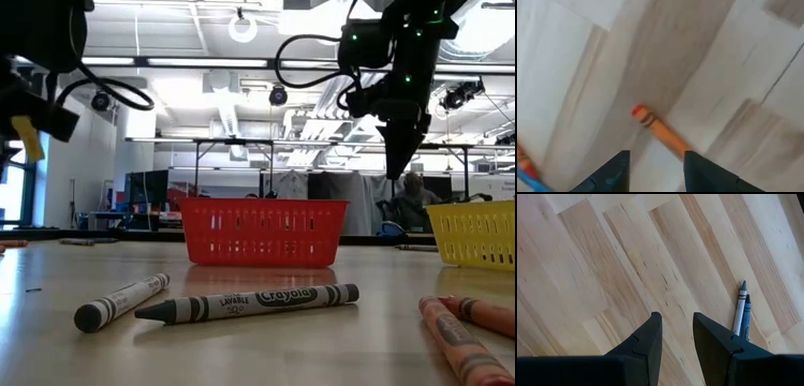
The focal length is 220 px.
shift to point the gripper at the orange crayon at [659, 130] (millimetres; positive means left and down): (-3, -2)
